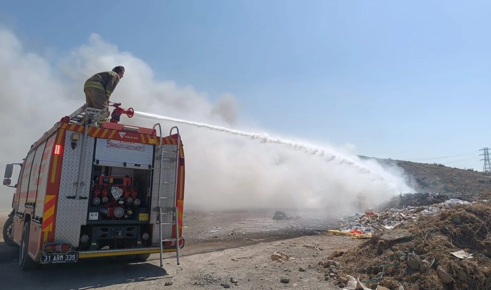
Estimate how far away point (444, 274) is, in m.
5.062
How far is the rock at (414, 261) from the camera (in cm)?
552.3
